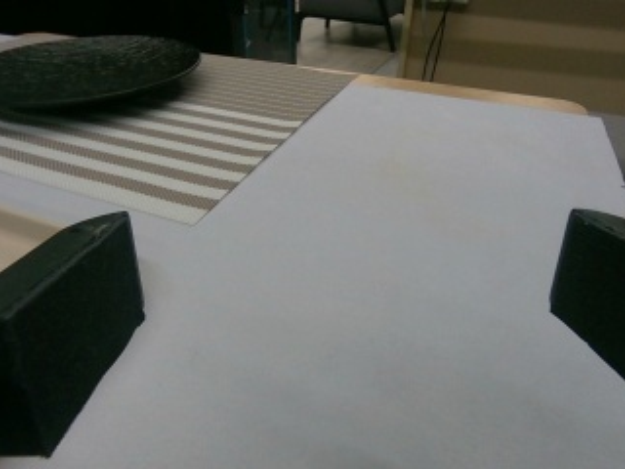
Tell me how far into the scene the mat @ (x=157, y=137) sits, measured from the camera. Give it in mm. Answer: That's 318 mm.
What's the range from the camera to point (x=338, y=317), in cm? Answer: Approximately 18.0 cm.
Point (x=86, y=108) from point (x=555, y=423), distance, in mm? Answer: I get 393 mm.
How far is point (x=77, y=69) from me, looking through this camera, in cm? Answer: It's roughly 42.0 cm from the lens.
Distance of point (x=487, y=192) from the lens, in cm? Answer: I'd say 26.0 cm.
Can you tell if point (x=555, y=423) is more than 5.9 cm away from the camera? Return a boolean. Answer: True
